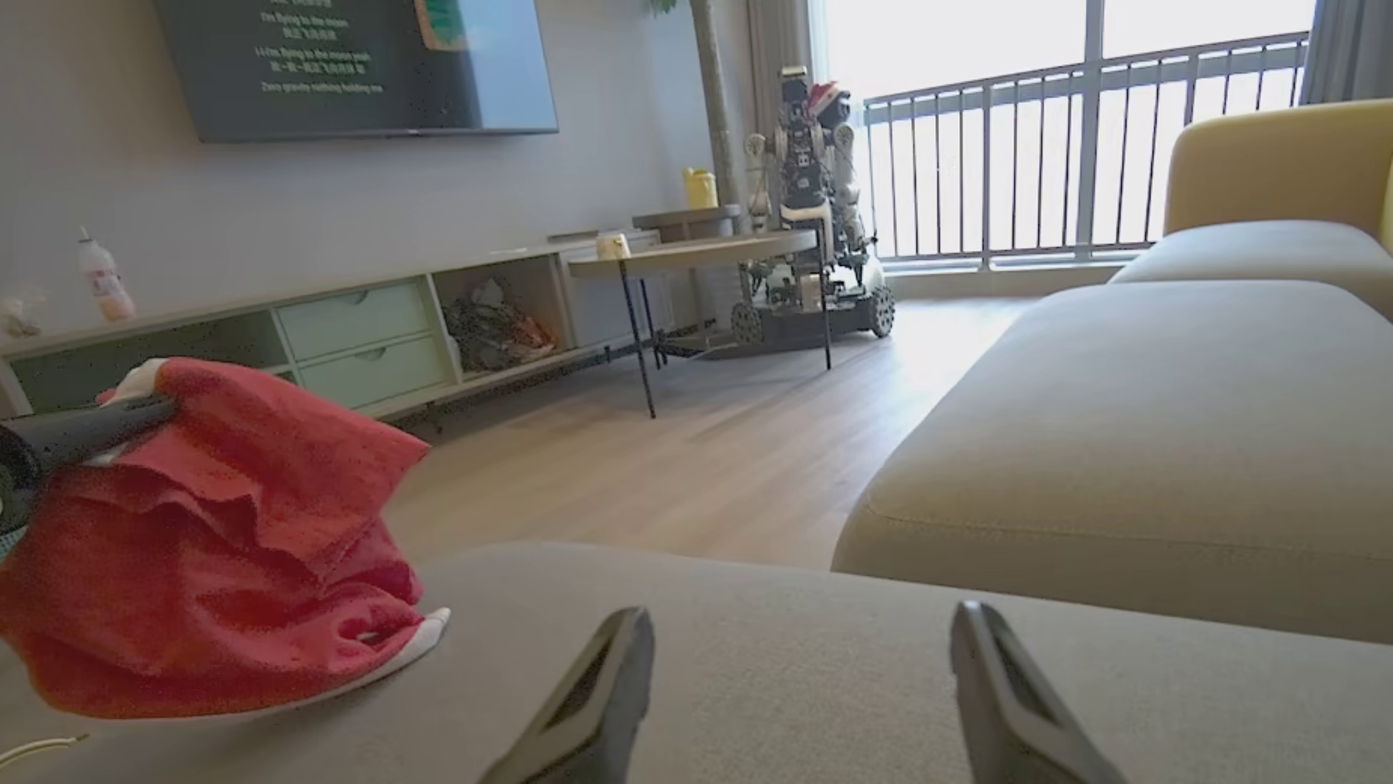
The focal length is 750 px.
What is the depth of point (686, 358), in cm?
280.5
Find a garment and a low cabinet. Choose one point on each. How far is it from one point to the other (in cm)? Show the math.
Garment: pixel (217, 563), depth: about 33.3 cm
Low cabinet: pixel (324, 337), depth: about 184.5 cm
Difference in the image plane: about 100.0 cm
Depth difference = 184.5 - 33.3 = 151.2 cm
Straight-line distance = sqrt(difference in the image plane^2 + depth difference^2) = sqrt(100.0^2 + 151.2^2) = 181.3 cm
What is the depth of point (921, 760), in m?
0.28
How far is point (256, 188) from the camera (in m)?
1.90
